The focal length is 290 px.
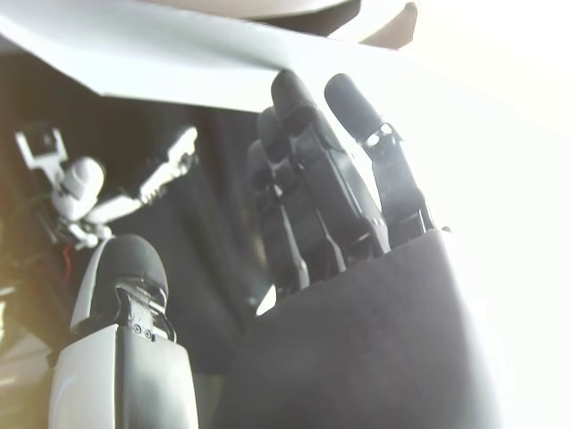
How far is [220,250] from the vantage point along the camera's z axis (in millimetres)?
874

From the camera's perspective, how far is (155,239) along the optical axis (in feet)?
2.714

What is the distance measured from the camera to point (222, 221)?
84.9 centimetres

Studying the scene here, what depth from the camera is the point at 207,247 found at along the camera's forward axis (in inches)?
34.21

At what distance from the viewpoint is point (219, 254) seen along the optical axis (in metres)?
0.876

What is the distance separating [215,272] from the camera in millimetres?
892
